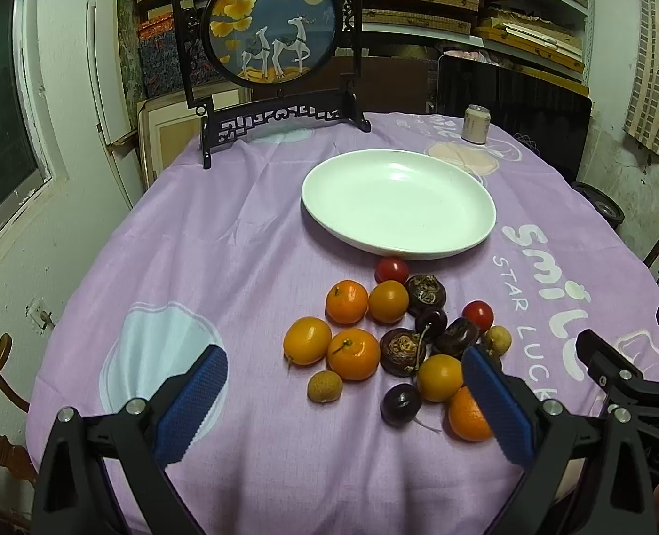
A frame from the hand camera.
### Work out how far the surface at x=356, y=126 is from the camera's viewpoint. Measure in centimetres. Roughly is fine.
66

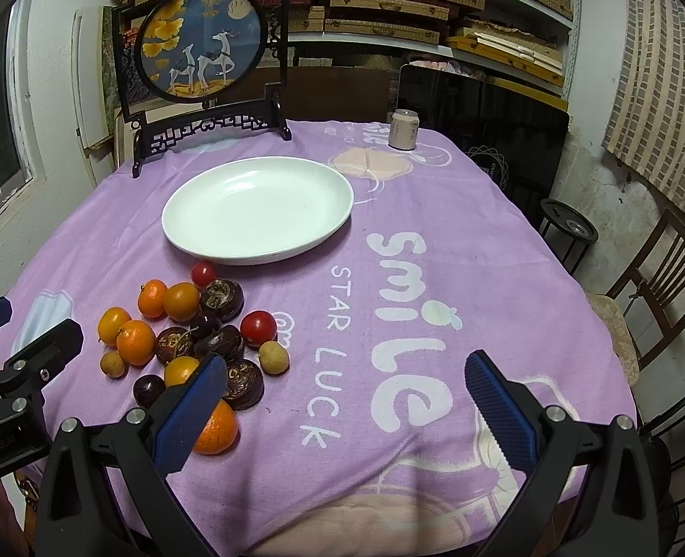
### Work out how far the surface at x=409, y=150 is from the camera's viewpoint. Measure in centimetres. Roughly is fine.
59

